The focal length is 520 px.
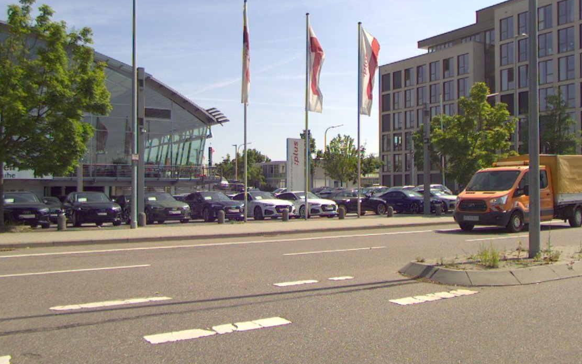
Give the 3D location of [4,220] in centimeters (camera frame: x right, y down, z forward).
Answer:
(-933, 122, 1609)

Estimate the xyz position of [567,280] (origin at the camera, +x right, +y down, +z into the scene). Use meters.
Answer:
(3.88, 1.34, 7.64)

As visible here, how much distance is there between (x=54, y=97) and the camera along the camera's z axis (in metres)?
14.9

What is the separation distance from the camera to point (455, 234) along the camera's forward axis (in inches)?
590

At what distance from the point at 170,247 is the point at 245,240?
2489 mm

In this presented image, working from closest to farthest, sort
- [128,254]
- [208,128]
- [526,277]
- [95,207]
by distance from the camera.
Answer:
[526,277]
[128,254]
[95,207]
[208,128]

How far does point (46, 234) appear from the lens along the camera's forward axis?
13771mm

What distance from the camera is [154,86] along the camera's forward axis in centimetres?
3752

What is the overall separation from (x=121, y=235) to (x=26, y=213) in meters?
5.76

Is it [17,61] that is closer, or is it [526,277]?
[526,277]

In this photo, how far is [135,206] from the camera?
19599 mm

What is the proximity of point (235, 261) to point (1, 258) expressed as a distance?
16.0 feet

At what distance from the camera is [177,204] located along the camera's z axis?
2106cm

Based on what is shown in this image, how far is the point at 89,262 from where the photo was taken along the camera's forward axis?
9186 mm

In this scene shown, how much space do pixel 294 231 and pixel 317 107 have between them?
825 cm

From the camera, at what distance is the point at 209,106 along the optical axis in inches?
1567

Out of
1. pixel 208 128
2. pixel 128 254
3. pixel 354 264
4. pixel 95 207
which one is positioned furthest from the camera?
pixel 208 128

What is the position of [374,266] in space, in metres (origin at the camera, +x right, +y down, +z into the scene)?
(1.35, 1.34, 8.62)

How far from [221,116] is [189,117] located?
2.66 metres

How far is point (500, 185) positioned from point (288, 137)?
48.4 ft

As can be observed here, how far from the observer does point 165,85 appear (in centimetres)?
3773

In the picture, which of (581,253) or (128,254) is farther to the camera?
(128,254)

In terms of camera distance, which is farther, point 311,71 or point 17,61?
point 311,71
